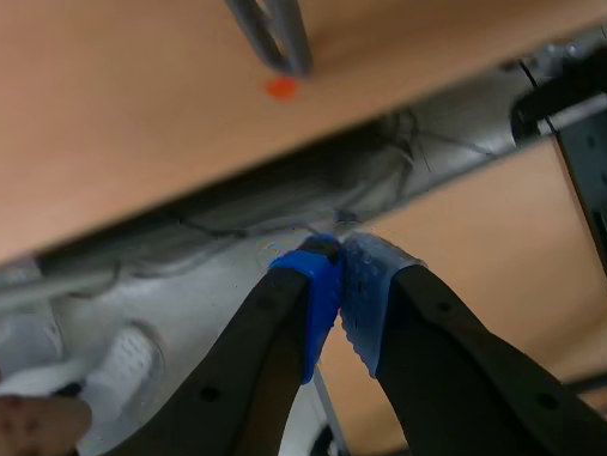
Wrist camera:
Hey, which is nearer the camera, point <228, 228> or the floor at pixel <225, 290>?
point <228, 228>

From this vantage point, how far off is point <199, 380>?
around 7.2 centimeters

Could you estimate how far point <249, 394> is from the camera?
around 6.9 centimeters

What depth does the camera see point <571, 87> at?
around 37.0 centimeters

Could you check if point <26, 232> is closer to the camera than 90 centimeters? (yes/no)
yes

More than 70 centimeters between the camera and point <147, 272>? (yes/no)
yes

